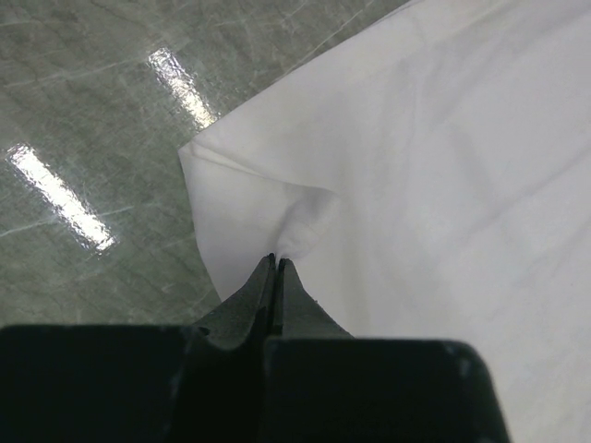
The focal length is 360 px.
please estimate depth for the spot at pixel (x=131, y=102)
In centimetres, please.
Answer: 18.3
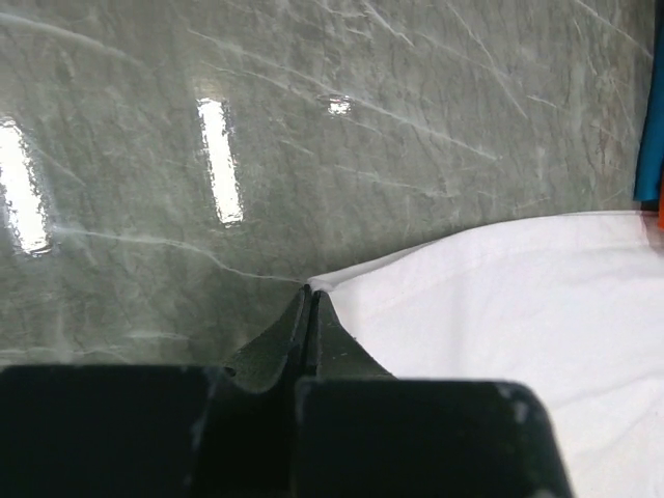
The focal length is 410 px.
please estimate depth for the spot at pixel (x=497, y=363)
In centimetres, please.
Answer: 28.2
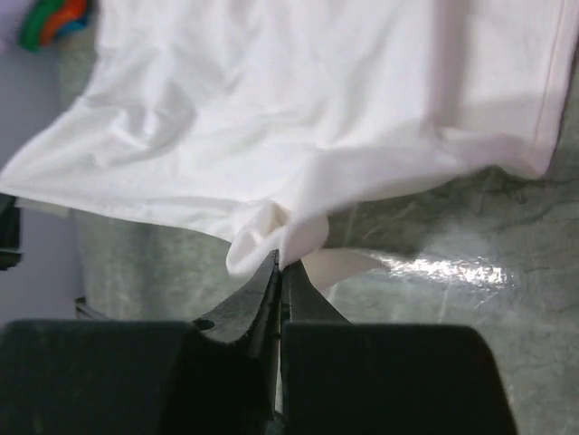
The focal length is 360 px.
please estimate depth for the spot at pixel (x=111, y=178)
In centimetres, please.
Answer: 38.4
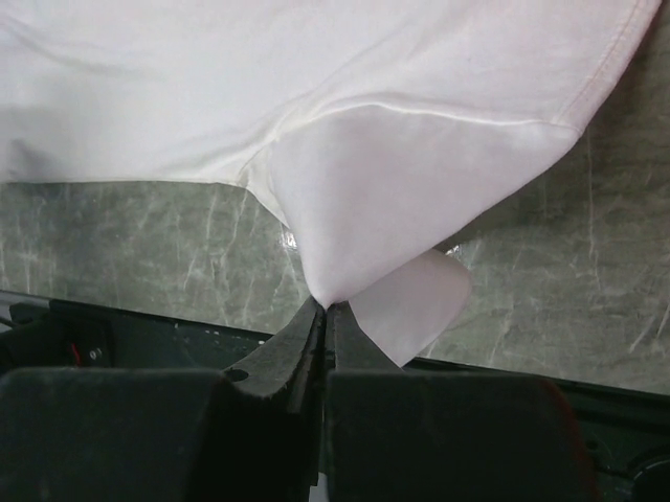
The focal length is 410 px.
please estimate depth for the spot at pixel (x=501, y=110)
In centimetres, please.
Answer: 22.3
